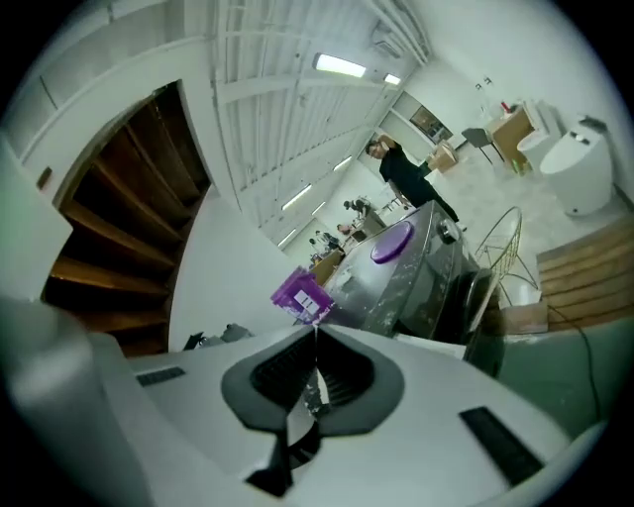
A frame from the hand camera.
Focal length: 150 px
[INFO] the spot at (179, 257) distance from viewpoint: 47.6 inches
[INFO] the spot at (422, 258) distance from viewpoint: 10.3 inches
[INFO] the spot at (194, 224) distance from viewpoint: 54.3 inches
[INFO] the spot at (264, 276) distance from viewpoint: 60.3 inches
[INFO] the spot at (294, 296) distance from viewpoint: 17.7 inches
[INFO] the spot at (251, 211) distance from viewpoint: 119.5 inches
